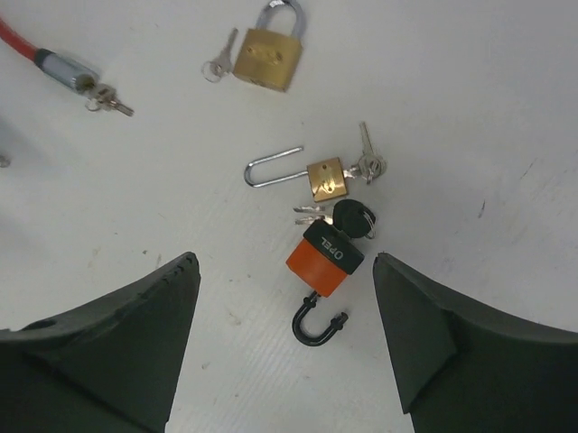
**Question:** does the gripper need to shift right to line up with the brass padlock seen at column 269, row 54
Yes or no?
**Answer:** No

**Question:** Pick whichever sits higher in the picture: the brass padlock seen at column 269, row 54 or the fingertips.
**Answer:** The brass padlock seen at column 269, row 54

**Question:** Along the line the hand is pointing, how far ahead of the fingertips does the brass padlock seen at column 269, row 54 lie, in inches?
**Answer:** ~7.6 inches

